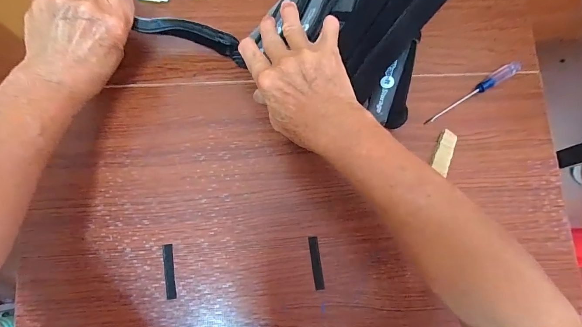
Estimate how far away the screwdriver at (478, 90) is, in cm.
35.4
